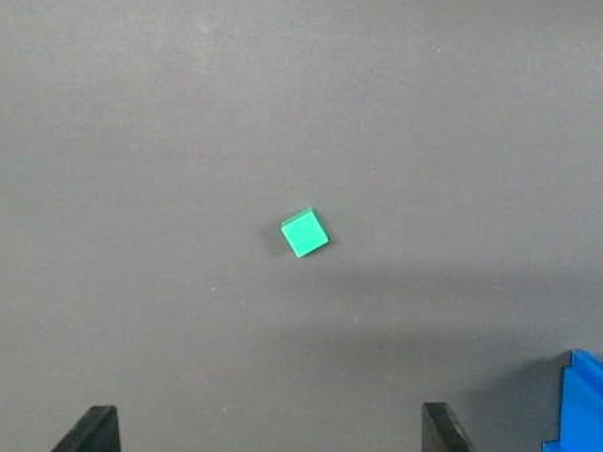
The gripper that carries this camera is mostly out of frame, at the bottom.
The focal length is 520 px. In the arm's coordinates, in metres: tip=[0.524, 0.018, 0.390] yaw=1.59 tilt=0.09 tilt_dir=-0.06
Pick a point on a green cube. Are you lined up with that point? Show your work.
Green cube: pixel (305, 233)
Where the gripper would land: (297, 238)
Offset right in the picture ≈ 0.008 m
Offset up in the picture ≈ 0.006 m
Picture right, in the arm's axes = (cos(yaw), sin(yaw)) = (cos(1.59), sin(1.59)) = (-0.019, 1.000)
Picture up, in the arm's axes = (-sin(yaw), cos(yaw)) = (-1.000, -0.019)
Move = offset right × picture right + offset up × picture up = 0.008 × (-0.019, 1.000) + 0.006 × (-1.000, -0.019) = (-0.006, 0.008) m
New position = tip + move = (0.524, 0.018) + (-0.006, 0.008) = (0.518, 0.026) m
Length of the move = √((-0.006)² + 0.008²) = 0.010 m
Lined up (within 0.02 m)? 0.010 < 0.02, so yes
